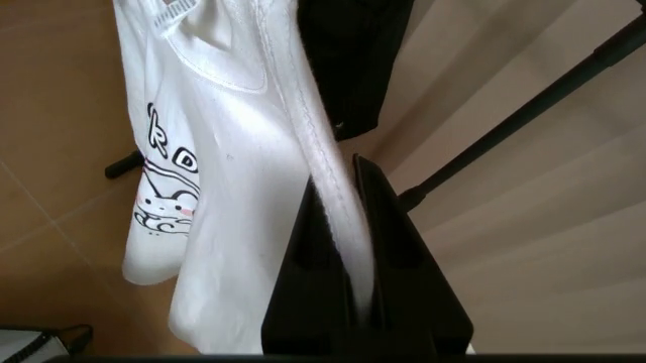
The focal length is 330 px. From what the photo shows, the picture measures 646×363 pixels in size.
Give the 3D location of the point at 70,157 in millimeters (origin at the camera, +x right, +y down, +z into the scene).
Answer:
(-847, -81, 1073)

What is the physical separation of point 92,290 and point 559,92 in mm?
1179

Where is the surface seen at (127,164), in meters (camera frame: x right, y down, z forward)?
(-0.685, -0.060, 1.131)

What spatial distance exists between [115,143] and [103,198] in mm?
217

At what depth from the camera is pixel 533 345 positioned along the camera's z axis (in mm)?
1172

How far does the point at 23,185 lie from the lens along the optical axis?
0.979 meters

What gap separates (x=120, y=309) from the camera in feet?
3.113

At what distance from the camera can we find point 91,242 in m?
0.992

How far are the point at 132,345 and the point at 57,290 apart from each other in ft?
0.860

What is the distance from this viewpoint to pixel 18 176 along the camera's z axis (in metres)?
0.981

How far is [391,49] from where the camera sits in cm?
81.4

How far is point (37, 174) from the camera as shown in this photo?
1.008 metres

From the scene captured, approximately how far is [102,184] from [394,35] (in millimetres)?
1031

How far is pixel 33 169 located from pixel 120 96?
1.324 feet

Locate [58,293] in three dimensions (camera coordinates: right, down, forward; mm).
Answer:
(-748, 318, 900)

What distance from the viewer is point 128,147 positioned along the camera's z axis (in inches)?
46.22

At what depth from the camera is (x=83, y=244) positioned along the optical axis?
3.216ft

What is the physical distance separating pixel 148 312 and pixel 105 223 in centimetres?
31.8
